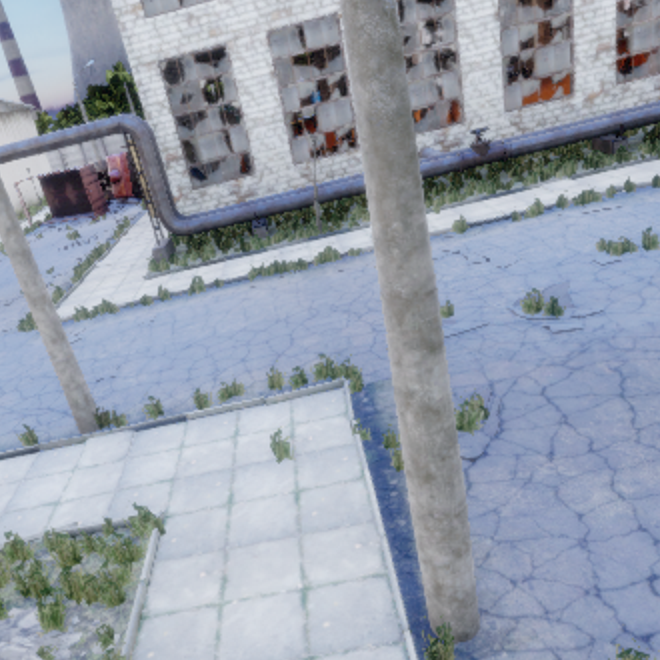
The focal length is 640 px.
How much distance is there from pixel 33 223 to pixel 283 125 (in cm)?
2759

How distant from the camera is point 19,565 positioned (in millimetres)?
8534

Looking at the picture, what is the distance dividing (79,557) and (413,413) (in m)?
5.67

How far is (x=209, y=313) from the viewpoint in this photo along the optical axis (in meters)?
17.8

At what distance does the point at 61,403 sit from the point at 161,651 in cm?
859

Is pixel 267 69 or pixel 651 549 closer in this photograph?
pixel 651 549

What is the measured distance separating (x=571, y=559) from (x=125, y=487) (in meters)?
6.71

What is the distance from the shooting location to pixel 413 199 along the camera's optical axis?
4.72 m

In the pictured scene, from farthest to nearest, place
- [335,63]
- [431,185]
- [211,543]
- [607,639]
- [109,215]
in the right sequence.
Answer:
[335,63], [109,215], [431,185], [211,543], [607,639]

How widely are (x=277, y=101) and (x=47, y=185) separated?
24.0 meters

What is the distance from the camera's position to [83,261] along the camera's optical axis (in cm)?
2896

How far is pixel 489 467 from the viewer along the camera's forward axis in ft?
29.0

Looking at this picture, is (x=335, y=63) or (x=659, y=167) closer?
(x=659, y=167)

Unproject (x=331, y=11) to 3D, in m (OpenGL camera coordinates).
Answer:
(-0.14, 12.25, -26.87)

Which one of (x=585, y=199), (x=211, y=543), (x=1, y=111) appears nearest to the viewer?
(x=211, y=543)

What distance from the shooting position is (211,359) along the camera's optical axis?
47.8ft

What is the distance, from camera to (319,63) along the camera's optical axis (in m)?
44.5

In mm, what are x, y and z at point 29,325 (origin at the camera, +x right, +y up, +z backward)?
(-9684, 120, -19827)

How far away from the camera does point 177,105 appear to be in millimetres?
35204

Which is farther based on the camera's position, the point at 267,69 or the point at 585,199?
the point at 267,69

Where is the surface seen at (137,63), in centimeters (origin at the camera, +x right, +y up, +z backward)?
(-792, 1061, -2671)

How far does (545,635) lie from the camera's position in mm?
6115

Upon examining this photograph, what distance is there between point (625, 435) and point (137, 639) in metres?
6.88
